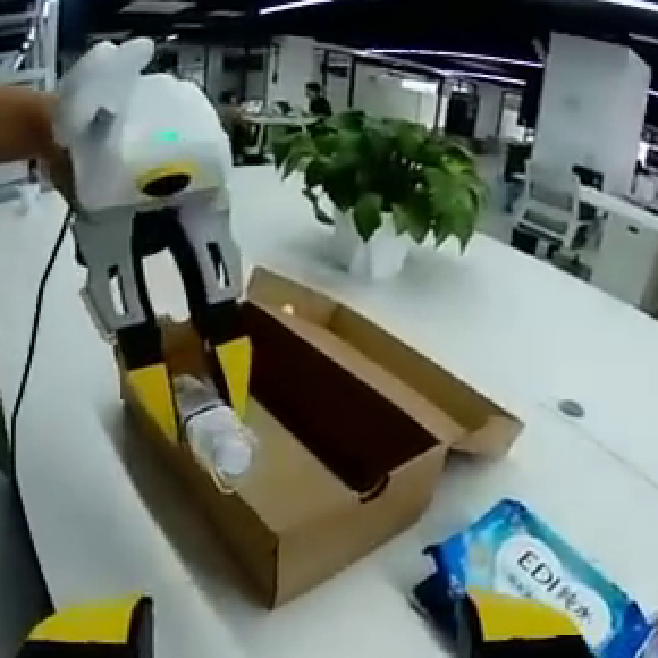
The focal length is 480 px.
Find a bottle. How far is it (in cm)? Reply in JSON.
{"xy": [223, 445], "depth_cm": 21.9}
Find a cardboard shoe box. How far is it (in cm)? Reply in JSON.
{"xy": [355, 420], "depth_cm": 41.7}
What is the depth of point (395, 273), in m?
0.872
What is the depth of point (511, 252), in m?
1.093
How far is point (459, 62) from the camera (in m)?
5.073
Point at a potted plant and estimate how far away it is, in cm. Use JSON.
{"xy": [400, 184], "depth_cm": 71.0}
